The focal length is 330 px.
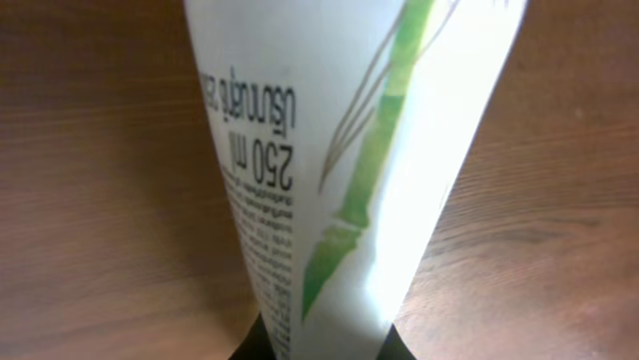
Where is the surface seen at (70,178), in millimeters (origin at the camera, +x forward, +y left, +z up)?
(116, 89, 0)

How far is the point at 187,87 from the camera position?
4.59 inches

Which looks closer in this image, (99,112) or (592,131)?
(99,112)

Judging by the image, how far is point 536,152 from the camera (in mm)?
181

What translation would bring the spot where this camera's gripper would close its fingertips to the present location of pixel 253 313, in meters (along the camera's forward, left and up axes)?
(0.067, 0.032, -0.032)

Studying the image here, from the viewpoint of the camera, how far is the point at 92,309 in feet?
0.445

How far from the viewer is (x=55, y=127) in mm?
109

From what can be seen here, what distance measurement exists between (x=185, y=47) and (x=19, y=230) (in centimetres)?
9.0

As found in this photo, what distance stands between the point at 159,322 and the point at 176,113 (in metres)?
0.096

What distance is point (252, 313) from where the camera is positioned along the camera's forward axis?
0.161 m

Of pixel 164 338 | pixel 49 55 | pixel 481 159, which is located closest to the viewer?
pixel 164 338

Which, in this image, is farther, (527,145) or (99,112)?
(527,145)

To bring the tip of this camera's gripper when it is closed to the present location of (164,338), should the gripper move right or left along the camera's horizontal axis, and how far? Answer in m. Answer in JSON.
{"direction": "left", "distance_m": 0.029}

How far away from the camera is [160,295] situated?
143mm

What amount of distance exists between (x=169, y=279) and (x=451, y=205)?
0.145 metres

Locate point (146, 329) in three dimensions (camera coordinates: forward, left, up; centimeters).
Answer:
(14.7, 7.8, -6.9)

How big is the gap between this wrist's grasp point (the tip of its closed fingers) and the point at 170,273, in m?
0.079

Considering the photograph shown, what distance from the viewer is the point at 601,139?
19.3 cm

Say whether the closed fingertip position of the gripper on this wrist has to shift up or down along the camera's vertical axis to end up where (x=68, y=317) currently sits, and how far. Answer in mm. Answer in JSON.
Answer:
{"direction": "down", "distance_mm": 23}

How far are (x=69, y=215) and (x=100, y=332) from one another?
2.26 inches

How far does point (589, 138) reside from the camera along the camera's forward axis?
0.190 meters

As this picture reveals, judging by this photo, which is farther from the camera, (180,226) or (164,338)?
(180,226)

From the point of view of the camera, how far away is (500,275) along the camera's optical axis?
8.34 inches

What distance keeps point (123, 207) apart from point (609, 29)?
245mm

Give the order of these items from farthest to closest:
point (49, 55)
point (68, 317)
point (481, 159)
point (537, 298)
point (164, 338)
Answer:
point (537, 298) → point (481, 159) → point (68, 317) → point (49, 55) → point (164, 338)

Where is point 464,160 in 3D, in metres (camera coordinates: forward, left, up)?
(0.168, -0.077, 0.009)
